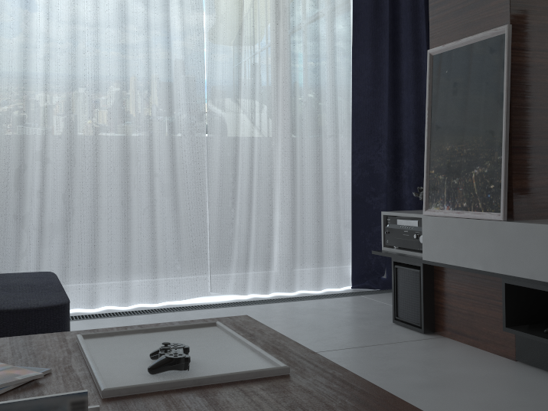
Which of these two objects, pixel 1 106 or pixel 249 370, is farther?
pixel 1 106

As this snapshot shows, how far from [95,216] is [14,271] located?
0.47 metres

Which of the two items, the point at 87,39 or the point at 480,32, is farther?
the point at 87,39

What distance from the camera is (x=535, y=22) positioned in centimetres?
244

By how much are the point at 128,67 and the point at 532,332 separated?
235 cm

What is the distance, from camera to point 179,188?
12.1ft

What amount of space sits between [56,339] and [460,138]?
5.89 feet

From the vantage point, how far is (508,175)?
2.43 metres

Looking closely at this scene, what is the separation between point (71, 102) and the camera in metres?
3.43

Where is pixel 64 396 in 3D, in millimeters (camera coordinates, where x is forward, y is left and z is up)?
(819, 250, -228)

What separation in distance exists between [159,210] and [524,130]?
199 centimetres

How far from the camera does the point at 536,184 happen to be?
246 cm

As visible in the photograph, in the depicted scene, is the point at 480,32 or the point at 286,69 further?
the point at 286,69

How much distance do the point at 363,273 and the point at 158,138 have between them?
1.49 m

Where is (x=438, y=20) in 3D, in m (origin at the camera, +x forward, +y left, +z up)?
(2.79, -0.69, 0.77)

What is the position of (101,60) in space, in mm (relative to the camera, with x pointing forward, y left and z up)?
(3520, 904, 758)

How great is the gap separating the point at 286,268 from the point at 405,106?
4.07 feet

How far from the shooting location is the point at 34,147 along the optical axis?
344 cm

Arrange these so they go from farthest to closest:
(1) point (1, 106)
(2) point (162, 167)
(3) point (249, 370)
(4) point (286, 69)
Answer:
(4) point (286, 69), (2) point (162, 167), (1) point (1, 106), (3) point (249, 370)

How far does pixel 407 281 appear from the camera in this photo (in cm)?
299

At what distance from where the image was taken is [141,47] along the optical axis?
3608 millimetres

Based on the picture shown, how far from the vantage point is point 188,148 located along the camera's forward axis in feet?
12.2

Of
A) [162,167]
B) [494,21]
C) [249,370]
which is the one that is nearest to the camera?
[249,370]
